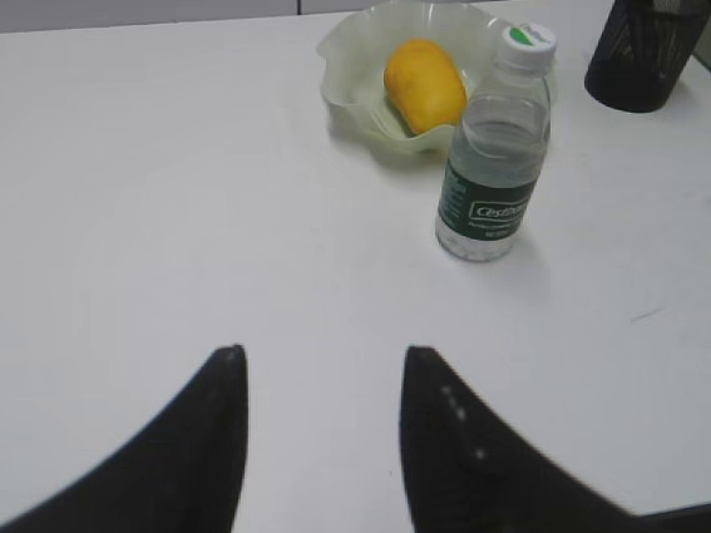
(1) Does a rightward nudge carry the pen holder at pixel (645, 47) away from the centre or toward the centre of the image?
(A) away from the centre
(B) toward the centre
Solution: A
(2) If someone blew on the pen holder at pixel (645, 47) from the side facing away from the middle of the photo, which way would it drift in the image, right or left?
(A) left
(B) right
Solution: A
